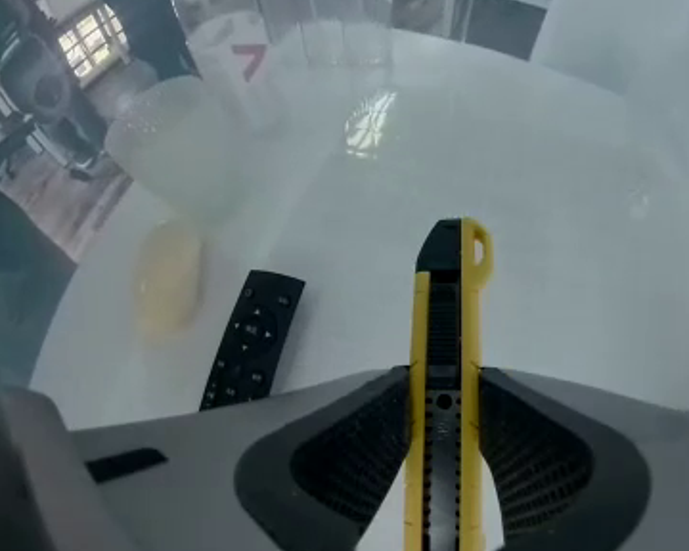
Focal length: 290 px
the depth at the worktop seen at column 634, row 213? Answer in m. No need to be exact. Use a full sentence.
The camera is separated from the worktop seen at column 634, row 213 by 0.19m.
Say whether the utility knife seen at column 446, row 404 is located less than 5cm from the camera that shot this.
no
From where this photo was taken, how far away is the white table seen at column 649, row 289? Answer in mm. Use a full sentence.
The depth of the white table seen at column 649, row 289 is 172mm.
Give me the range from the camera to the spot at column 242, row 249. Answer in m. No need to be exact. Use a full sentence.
The camera is separated from the spot at column 242, row 249 by 0.27m.
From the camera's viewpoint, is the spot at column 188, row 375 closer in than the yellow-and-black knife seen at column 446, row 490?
no
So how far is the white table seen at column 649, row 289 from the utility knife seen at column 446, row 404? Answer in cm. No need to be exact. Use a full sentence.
Between the white table seen at column 649, row 289 and the utility knife seen at column 446, row 404, the distance is 25cm.
